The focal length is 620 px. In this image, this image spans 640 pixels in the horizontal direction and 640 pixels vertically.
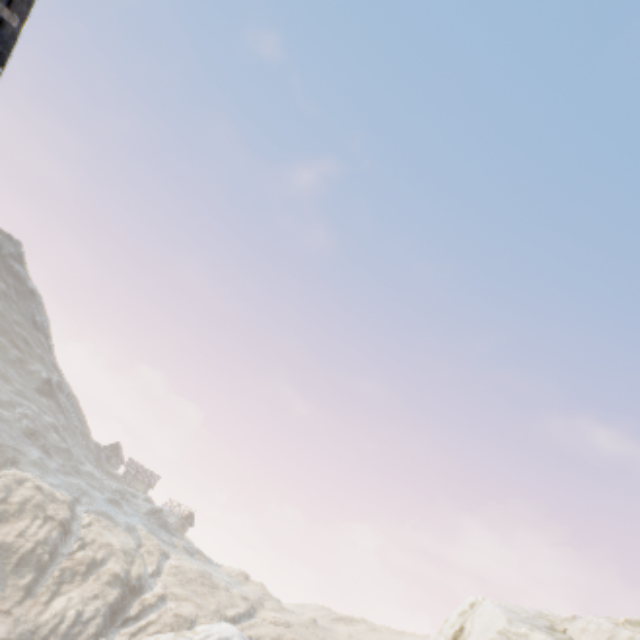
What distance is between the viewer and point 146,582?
5305 cm

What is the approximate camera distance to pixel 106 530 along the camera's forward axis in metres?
56.0

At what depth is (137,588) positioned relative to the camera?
4957 cm

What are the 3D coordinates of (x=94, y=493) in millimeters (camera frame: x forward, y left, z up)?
(71920, 28280, -21816)

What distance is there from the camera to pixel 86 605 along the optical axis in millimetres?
41167

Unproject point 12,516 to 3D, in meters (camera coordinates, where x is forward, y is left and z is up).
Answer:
(45.86, 25.35, -16.21)

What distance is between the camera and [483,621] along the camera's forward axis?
105ft

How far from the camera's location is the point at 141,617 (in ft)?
146

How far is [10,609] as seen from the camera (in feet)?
120

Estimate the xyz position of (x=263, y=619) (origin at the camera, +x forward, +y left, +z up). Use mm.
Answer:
(59122, 5649, -30682)

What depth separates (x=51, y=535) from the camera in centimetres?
4685

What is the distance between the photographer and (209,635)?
3660 centimetres
